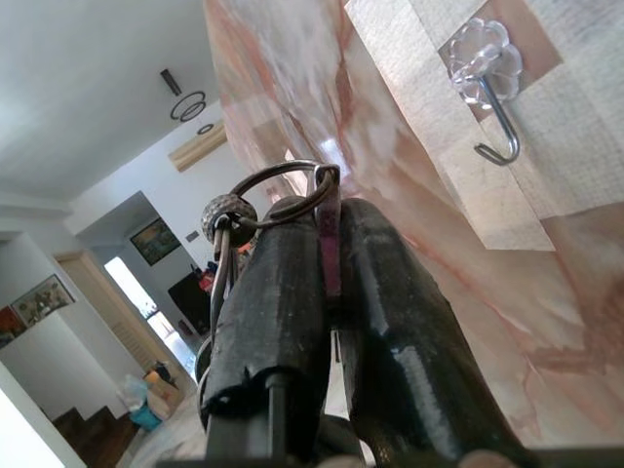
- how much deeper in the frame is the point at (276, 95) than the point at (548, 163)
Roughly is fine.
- Relative to the point at (548, 163), the point at (276, 95) is further back by 22 cm.
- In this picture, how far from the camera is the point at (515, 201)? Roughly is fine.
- Seen from the camera, the point at (515, 201) lies at a depth of 12 cm.
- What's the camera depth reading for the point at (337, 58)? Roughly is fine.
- The camera is separated from the point at (337, 58) by 18 cm.
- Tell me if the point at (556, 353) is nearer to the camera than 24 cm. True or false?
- true
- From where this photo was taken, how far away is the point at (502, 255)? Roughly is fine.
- Seen from the camera, the point at (502, 255) lies at a depth of 14 cm.
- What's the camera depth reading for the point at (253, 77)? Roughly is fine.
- As far as I can tell, the point at (253, 77) is 36 cm from the camera.
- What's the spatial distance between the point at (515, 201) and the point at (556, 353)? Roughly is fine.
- The vector from the point at (515, 201) to the point at (556, 353) has a length of 7 cm.
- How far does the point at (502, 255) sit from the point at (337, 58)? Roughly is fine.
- Measured point to point, the point at (337, 58) and the point at (502, 255) are 11 cm apart.
